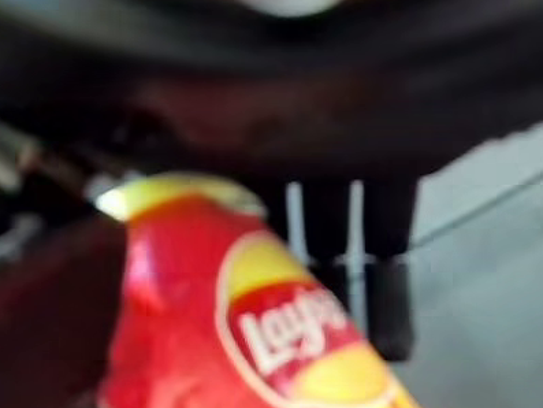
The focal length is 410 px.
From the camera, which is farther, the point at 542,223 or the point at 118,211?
the point at 542,223

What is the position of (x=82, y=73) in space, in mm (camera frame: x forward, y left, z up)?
(56, 22, 15)

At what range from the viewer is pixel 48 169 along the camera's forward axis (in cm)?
6.8

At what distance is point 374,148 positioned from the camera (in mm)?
67

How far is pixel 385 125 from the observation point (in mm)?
62

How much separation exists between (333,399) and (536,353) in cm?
22.2

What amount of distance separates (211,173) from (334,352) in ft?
0.136

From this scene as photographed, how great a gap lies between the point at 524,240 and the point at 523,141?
0.075 m

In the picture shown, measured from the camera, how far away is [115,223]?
7.0 centimetres

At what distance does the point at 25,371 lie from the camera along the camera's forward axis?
69mm

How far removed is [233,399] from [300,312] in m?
0.021

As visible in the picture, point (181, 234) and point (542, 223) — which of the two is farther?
point (542, 223)

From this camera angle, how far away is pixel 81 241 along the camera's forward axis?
0.066 m

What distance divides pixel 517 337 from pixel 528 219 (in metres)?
0.081

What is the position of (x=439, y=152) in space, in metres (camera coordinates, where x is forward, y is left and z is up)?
(0.069, -0.029, 0.009)

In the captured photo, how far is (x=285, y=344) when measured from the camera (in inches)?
2.95

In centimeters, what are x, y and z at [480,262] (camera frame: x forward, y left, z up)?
(25.7, -13.8, -3.8)

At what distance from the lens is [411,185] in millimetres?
111

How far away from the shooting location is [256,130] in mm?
64

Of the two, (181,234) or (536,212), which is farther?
(536,212)

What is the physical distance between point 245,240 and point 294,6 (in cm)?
4.5
